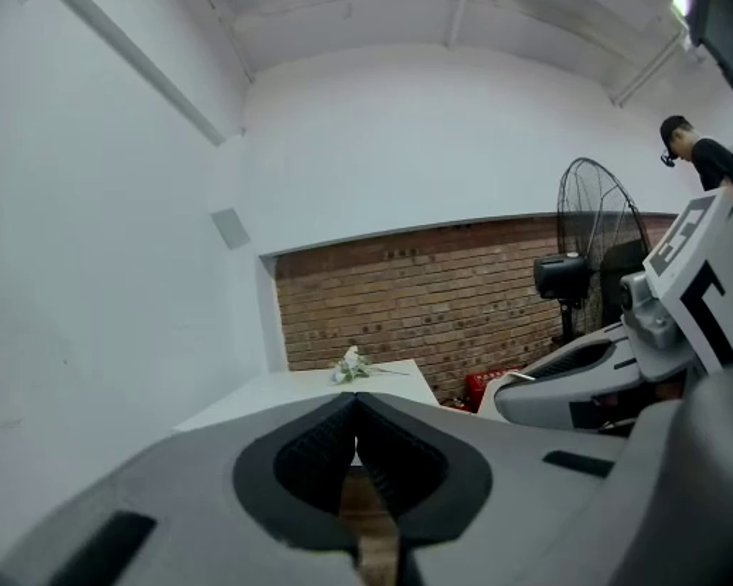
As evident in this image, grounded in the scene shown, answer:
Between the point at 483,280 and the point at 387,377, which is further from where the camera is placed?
the point at 483,280

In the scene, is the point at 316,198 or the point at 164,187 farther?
the point at 316,198

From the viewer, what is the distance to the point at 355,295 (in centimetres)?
125.6

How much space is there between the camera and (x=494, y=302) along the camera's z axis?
4.046 ft

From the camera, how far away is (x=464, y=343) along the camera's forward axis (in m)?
1.228

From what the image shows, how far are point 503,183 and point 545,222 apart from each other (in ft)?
1.591

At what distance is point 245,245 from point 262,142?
0.743 metres

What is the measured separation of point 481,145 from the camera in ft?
3.668

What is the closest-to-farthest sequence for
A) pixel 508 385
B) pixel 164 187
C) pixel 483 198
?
1. pixel 508 385
2. pixel 164 187
3. pixel 483 198

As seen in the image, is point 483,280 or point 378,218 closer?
point 378,218

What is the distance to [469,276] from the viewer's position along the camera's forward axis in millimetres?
1244

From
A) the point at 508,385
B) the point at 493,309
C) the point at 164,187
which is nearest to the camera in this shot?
the point at 508,385

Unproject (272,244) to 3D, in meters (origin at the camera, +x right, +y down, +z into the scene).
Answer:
(-0.530, -0.277, 1.122)

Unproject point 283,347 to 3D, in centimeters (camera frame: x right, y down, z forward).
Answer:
(-51.2, 34.2, 125.1)

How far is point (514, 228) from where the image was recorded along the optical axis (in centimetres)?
124.9

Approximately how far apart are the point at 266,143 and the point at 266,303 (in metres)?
1.052

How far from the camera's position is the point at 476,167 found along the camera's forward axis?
111.7 cm

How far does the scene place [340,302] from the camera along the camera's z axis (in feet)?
4.123

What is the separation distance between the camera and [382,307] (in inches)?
49.15

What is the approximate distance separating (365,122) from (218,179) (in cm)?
95.1

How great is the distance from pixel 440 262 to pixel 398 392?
0.845 m

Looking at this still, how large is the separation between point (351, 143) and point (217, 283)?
1107 millimetres

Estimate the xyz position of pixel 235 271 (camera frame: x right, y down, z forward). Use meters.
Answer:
(-0.730, -0.122, 1.067)
